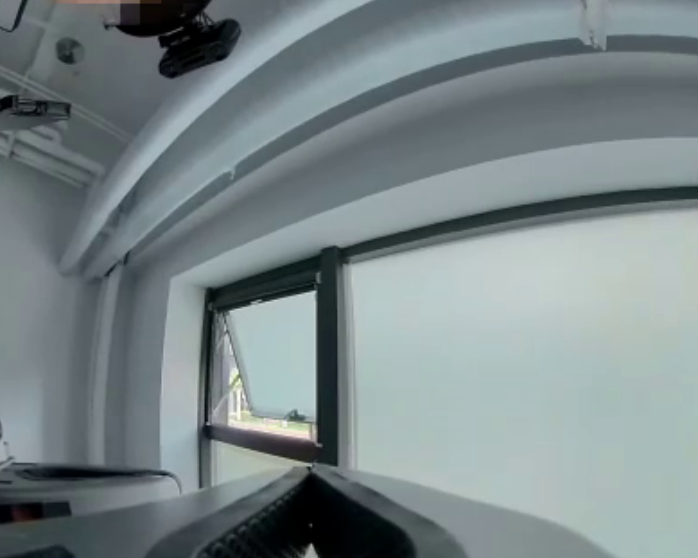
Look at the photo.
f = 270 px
Estimate how far from the lens pixel [548, 244] is. Round it. Use a full sentence.
Answer: In this image, the depth of pixel [548, 244] is roughly 89 centimetres.
How much further from the camera does pixel [121, 296] appear to be than pixel [246, 200]? Round it. Use a full sentence.
Answer: From the viewpoint, pixel [121, 296] is farther than pixel [246, 200] by approximately 40 centimetres.
What's the extra depth of pixel [318, 153] beyond pixel [189, 113]? Round it. Use a full sentence.
Answer: The range offset of pixel [318, 153] beyond pixel [189, 113] is 29 centimetres.
Tell me how far into the scene pixel [295, 451] sits, measured from the camera. Round it. Use a full sentence.
Answer: Pixel [295, 451] is at a depth of 98 centimetres.
what depth is pixel [165, 384] at
Round it. Use a full sentence.
Answer: The estimated depth of pixel [165, 384] from the camera is 116 centimetres.
how far apart pixel [121, 296] and pixel [295, 451]
Round it. Use a full sentence.
Answer: The Euclidean distance from pixel [121, 296] to pixel [295, 451] measures 169 centimetres.
